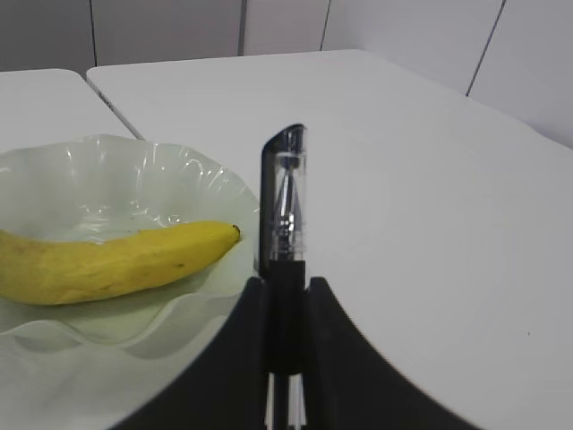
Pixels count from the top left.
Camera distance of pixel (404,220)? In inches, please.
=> 18.0 inches
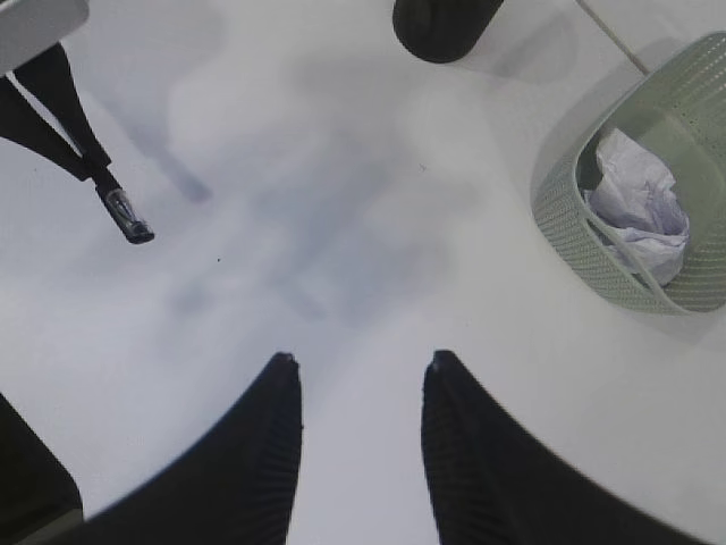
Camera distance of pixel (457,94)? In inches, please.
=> 19.1 inches
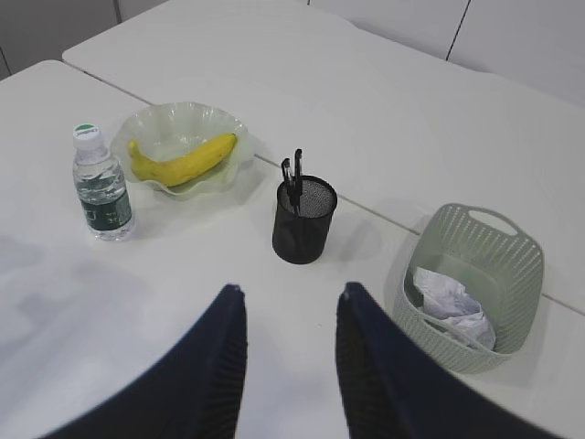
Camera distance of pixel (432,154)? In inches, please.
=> 34.0 inches
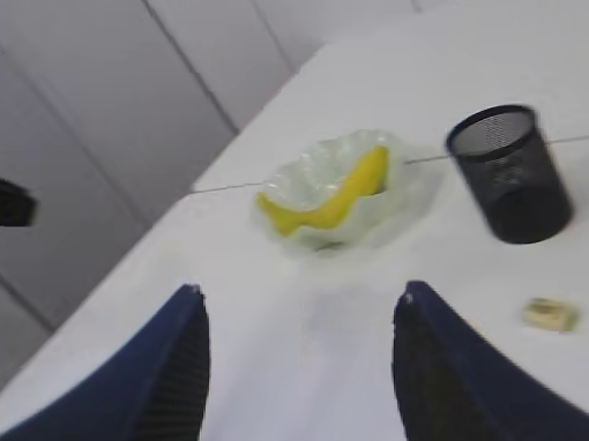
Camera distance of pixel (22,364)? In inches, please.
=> 52.6 inches
